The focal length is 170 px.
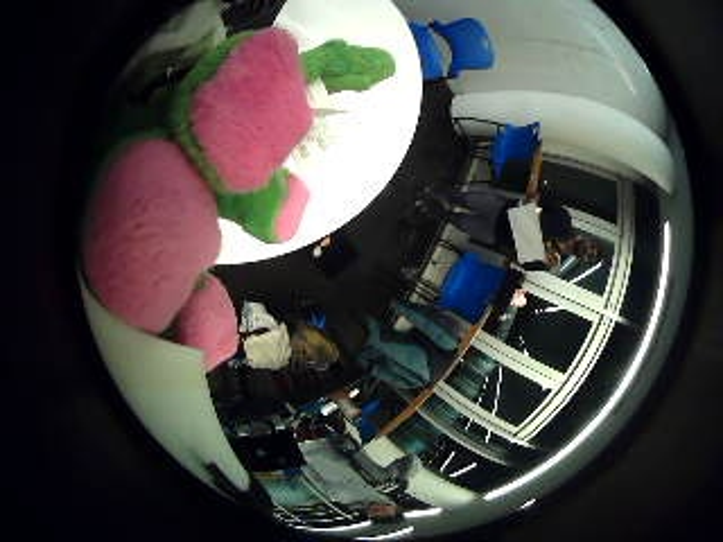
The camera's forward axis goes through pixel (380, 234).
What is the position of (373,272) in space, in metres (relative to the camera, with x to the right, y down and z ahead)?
(-0.098, 0.458, 1.778)

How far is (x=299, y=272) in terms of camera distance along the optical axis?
1218 mm

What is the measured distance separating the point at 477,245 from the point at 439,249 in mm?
579

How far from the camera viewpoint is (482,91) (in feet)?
4.806

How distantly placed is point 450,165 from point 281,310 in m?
2.537

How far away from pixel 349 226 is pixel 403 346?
1.016m

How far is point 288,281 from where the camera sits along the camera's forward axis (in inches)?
46.08

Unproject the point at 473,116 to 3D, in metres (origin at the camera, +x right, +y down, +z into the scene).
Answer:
(1.020, -1.276, 1.553)

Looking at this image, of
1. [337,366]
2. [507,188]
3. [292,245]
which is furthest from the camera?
[507,188]

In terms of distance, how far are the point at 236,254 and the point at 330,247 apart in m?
0.999

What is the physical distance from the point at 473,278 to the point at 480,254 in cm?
126.3

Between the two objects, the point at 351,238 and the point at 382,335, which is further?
the point at 351,238

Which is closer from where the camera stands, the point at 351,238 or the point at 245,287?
the point at 245,287

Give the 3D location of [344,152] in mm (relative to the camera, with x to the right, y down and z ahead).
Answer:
(-107, -213, 442)

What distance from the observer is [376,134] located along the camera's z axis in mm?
485

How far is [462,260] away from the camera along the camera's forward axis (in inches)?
48.55

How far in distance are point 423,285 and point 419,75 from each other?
234.6cm

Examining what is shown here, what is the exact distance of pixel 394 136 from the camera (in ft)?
1.733

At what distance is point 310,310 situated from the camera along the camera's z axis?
1343 millimetres

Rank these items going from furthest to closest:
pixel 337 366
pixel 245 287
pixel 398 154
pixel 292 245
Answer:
pixel 337 366, pixel 245 287, pixel 398 154, pixel 292 245

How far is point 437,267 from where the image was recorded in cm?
251.8

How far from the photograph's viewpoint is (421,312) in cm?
120.9
